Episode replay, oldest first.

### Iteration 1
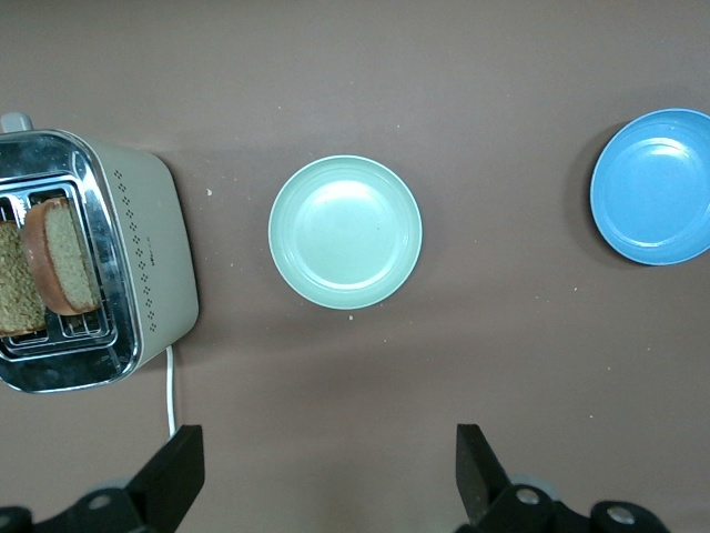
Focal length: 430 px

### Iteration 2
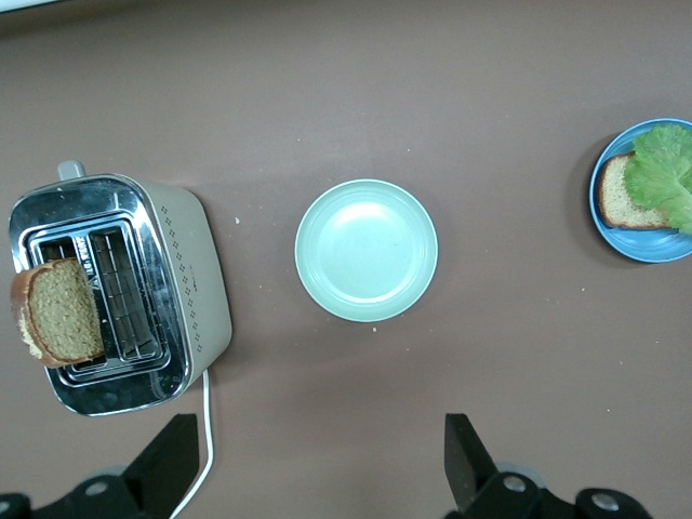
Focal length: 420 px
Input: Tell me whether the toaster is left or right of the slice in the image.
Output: right
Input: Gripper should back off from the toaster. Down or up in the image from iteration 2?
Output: down
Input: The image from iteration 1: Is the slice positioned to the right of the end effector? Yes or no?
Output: no
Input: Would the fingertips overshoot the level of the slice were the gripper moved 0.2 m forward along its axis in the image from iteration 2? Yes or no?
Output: no
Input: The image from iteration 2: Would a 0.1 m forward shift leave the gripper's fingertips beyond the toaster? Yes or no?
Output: no
